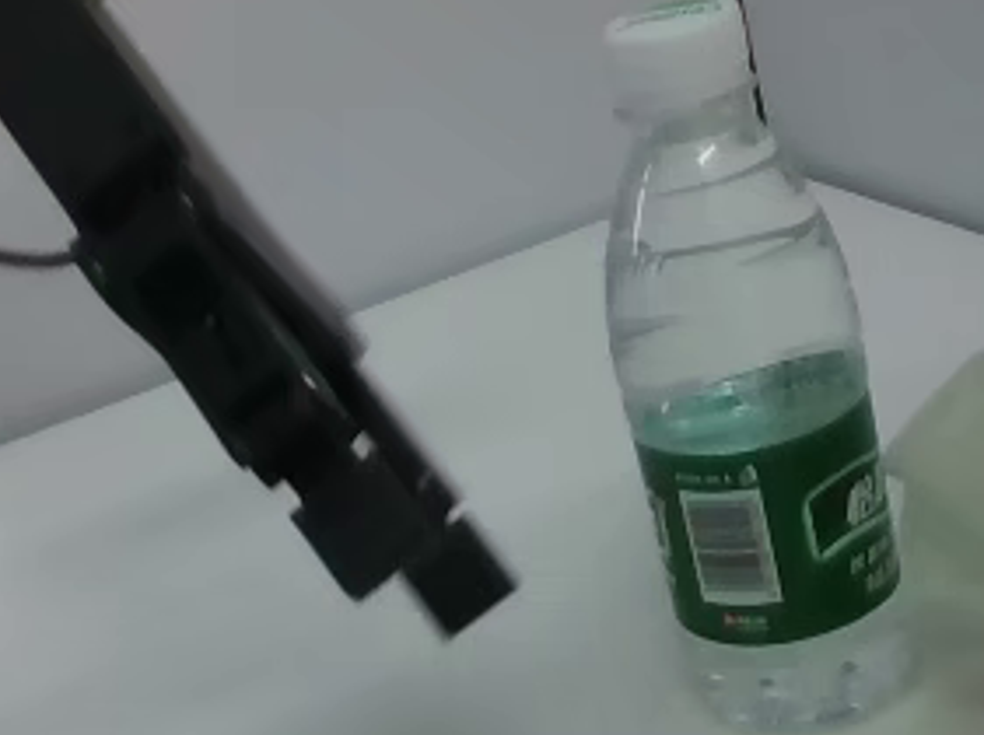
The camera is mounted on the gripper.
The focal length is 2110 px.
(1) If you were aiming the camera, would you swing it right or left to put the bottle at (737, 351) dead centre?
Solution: right
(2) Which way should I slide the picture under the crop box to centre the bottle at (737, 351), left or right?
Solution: left
